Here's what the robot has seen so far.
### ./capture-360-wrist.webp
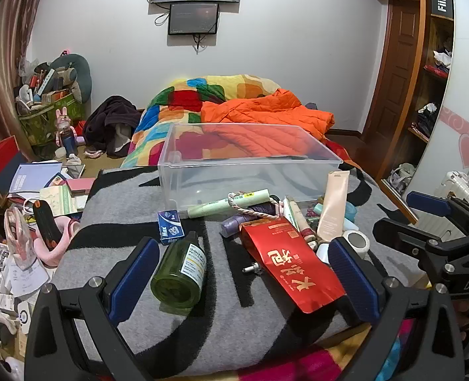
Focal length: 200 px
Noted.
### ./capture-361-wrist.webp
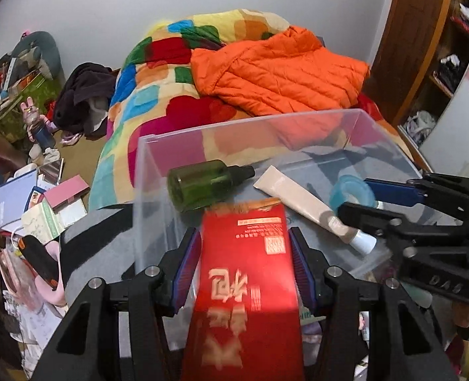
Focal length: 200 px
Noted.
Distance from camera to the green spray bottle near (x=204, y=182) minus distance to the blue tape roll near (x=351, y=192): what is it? approximately 1.5 inches
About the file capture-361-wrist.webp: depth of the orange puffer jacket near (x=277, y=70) approximately 16.6 inches
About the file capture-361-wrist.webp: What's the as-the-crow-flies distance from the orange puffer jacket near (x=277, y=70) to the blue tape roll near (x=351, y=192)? approximately 15.9 inches
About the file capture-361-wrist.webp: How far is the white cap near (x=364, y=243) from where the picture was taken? approximately 6.4 inches
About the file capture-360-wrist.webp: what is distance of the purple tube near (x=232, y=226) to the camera approximately 9.2 inches
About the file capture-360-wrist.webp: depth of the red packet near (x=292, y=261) approximately 7.2 inches
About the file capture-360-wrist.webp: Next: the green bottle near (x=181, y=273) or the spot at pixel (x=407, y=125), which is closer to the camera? the green bottle near (x=181, y=273)
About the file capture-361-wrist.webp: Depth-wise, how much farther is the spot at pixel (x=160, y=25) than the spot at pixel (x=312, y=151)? approximately 31.7 inches
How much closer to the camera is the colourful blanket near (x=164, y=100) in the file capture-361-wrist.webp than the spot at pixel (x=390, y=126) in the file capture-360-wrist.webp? 48.1 inches
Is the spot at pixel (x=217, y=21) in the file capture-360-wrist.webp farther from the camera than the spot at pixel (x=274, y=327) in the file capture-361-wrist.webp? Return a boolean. true
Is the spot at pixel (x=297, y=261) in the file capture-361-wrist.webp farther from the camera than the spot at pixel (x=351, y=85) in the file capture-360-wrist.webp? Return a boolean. false
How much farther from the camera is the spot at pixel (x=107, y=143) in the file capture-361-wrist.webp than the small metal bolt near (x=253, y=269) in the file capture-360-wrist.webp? 9.8 inches
